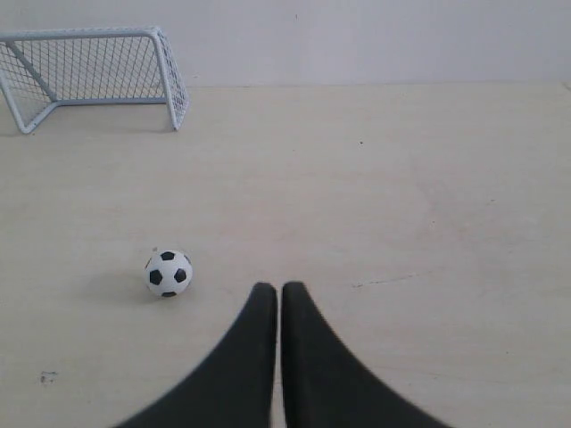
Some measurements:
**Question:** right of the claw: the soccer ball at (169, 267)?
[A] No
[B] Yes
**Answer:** A

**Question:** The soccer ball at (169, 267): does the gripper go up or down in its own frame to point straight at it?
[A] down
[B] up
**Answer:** A

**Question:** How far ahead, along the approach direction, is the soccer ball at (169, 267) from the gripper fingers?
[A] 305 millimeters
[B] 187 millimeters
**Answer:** B

